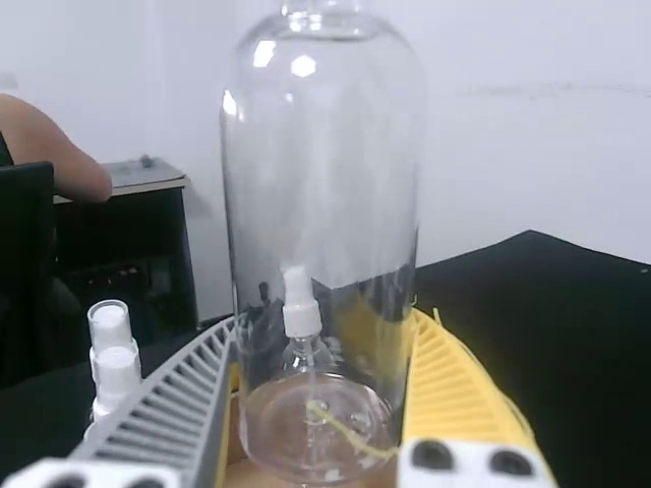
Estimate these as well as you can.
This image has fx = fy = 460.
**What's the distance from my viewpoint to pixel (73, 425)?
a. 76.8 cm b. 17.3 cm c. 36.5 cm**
c

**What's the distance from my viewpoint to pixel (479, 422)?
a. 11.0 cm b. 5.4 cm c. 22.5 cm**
a

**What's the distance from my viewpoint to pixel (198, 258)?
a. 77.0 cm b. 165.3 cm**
b

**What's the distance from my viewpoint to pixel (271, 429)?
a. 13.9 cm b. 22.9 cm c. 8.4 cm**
a

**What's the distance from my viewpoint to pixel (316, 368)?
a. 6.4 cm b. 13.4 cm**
b

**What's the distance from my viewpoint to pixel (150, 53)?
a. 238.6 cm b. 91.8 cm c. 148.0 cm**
c

